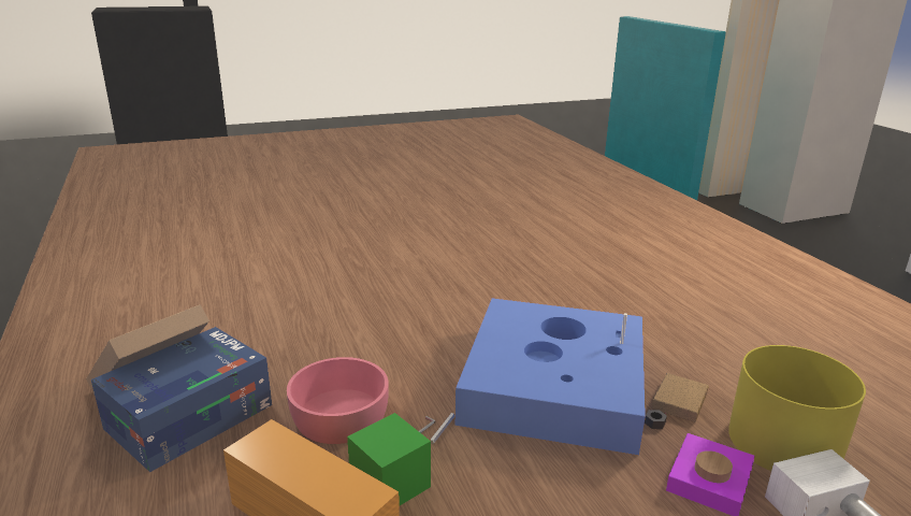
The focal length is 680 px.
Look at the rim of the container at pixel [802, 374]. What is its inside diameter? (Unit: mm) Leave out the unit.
104
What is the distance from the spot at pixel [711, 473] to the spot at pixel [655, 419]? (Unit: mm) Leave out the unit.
101
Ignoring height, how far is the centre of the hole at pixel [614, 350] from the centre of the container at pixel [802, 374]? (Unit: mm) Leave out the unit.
184
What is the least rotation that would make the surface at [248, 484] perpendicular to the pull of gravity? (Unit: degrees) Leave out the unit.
90
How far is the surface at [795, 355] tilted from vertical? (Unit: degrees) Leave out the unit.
0
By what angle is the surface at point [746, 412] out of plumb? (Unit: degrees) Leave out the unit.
0
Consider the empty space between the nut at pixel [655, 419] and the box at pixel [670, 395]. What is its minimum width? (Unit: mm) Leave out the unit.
12
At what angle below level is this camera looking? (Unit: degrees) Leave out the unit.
24
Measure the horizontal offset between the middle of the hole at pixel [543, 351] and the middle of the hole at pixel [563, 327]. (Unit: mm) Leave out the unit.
60
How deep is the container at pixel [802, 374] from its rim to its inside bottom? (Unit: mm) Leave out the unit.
78
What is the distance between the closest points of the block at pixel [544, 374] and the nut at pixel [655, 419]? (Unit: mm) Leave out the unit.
6
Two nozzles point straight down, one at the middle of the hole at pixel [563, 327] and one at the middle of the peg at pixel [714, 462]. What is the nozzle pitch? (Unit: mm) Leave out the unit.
233
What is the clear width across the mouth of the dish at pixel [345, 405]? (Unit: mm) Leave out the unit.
96
